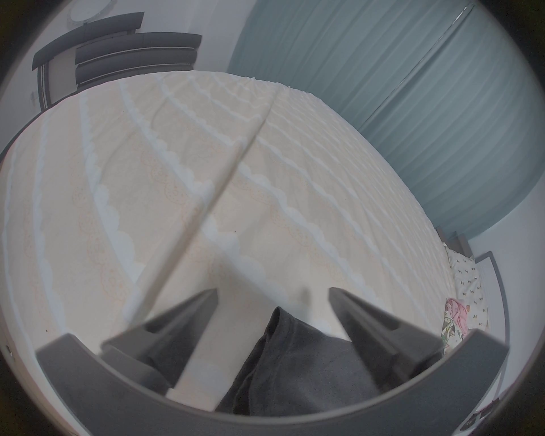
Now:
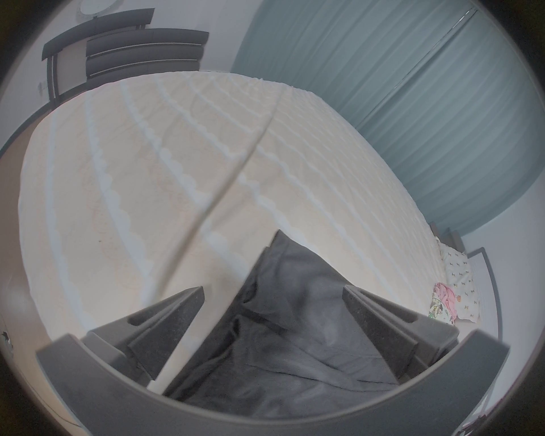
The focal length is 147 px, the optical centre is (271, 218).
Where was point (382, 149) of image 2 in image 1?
[385, 153]
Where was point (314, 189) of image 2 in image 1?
[323, 224]
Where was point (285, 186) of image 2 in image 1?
[280, 230]
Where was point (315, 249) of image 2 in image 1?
[323, 325]
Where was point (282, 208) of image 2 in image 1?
[275, 272]
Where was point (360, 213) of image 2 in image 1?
[378, 246]
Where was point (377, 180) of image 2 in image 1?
[387, 192]
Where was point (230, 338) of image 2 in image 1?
on the gripper
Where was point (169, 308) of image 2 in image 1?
on the gripper
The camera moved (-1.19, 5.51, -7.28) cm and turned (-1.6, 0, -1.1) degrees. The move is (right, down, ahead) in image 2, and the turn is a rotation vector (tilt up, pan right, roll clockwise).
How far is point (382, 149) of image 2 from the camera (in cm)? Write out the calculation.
Same point in image 1: (385, 153)
Lens distortion: too large to triangulate
Estimated depth ≈ 106.6 cm
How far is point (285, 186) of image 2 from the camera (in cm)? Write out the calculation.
Same point in image 1: (280, 230)
Lens distortion: small
Without the rotation = (280, 230) rotated by (1.6, 0, 1.1) degrees = (280, 226)
Shift in y = 226 - 186 = 40 px
Pixels from centre = 226 - 218 = 8 px
Depth = (focal length × move down - pixels from centre × move ahead) / shift = (147 × 5.51 - 8 × (-7.28)) / 40 = (809.97 - (-58.24)) / 40 = 868.21 / 40 = 21.7 cm
